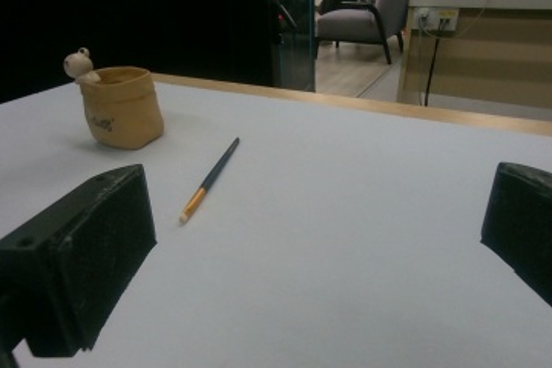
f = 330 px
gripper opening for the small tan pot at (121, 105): 8 centimeters
